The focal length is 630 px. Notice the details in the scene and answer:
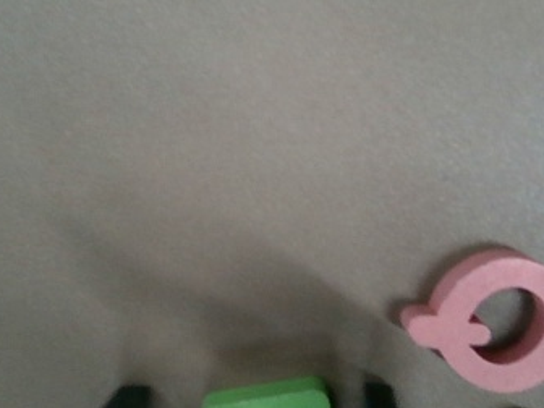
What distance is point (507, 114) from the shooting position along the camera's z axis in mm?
137

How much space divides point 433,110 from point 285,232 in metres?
0.043

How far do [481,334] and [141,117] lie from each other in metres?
0.090

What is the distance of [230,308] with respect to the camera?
0.149 m

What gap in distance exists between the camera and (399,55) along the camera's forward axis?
0.135 m

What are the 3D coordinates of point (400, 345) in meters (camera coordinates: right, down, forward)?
(0.031, 0.034, 0.149)

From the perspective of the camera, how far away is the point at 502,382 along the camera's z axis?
14.2 cm

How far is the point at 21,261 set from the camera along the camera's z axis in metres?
0.148

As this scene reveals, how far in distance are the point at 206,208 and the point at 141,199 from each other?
0.049ft

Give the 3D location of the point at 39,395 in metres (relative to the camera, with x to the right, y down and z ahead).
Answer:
(-0.057, 0.047, 0.155)

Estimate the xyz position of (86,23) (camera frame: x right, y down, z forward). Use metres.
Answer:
(-0.040, -0.039, 0.136)

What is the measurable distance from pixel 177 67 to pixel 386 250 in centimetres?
6.2

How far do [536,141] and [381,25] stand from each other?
0.044m

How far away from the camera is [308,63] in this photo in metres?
0.136

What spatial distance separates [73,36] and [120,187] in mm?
34

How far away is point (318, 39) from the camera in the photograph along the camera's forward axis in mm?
135

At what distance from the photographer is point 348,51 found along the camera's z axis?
0.445ft

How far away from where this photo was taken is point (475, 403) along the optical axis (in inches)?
5.99
